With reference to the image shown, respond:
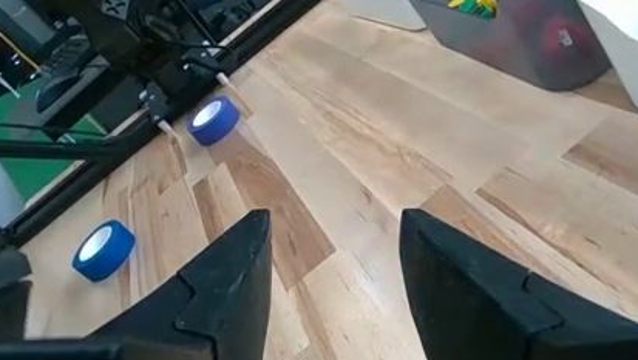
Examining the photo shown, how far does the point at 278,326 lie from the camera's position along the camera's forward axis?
1.045 ft

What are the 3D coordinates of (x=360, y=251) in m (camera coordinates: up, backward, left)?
(-0.045, -0.324, -0.026)

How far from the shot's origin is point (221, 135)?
0.57m

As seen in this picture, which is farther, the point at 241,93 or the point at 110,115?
the point at 110,115

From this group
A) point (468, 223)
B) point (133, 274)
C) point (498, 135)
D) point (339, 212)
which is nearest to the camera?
point (468, 223)

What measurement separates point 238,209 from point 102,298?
0.16 meters

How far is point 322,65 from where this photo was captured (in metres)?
0.56

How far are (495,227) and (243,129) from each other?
34.4 cm

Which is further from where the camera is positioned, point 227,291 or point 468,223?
point 468,223

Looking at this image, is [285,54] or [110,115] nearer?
[285,54]

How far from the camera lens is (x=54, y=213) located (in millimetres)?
716

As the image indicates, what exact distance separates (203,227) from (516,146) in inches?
10.95

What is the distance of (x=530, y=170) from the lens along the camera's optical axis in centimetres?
29.2

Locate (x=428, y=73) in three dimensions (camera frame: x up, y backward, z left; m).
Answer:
(0.091, -0.423, -0.093)

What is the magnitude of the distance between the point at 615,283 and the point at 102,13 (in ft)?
2.03

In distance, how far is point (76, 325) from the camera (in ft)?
1.52

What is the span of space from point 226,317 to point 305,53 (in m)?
0.57

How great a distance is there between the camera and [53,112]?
1036mm

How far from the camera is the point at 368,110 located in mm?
436

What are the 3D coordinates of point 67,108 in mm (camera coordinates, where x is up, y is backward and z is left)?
(154, -1040, 547)

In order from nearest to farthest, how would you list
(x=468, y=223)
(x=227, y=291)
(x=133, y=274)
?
1. (x=227, y=291)
2. (x=468, y=223)
3. (x=133, y=274)

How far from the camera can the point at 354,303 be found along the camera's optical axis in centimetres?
29.8

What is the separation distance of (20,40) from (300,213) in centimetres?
370.1
